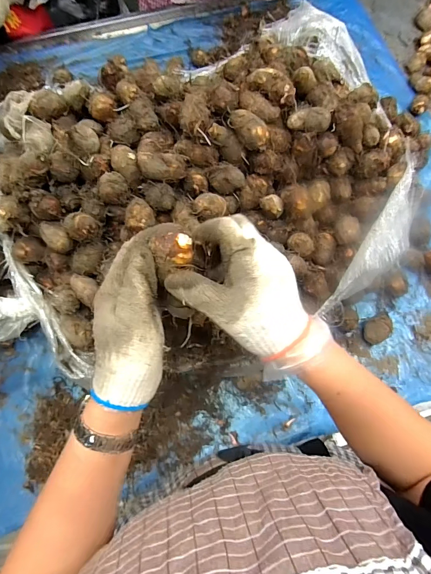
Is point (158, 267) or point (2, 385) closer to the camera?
point (158, 267)

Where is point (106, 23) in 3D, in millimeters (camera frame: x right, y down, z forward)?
(-275, -664, 825)

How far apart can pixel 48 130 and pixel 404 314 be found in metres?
0.63

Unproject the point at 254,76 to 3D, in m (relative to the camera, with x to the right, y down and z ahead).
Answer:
(0.053, -0.283, 0.441)

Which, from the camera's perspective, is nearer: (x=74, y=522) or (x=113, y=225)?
(x=74, y=522)

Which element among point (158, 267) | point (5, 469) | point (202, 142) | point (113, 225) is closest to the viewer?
point (158, 267)

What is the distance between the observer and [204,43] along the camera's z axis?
790 millimetres

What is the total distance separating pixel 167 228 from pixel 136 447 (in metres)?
0.38

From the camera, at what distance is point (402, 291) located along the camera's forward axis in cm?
57.0

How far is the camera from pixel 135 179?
433 mm

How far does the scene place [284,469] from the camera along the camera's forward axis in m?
0.29

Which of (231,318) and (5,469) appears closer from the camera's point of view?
(231,318)

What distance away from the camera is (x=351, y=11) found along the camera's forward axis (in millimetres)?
805

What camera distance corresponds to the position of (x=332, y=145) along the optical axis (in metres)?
0.46

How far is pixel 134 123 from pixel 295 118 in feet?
0.70

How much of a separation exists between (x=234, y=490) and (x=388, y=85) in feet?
2.85

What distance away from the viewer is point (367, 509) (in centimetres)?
24.1

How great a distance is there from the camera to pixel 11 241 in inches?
18.43

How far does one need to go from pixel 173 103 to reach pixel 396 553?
49.5 cm

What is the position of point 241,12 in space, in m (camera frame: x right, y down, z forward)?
(0.064, -0.683, 0.816)

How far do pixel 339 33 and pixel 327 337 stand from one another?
0.48 m

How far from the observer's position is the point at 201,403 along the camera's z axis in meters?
0.54

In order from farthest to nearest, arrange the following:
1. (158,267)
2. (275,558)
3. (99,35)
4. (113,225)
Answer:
(99,35) → (113,225) → (158,267) → (275,558)
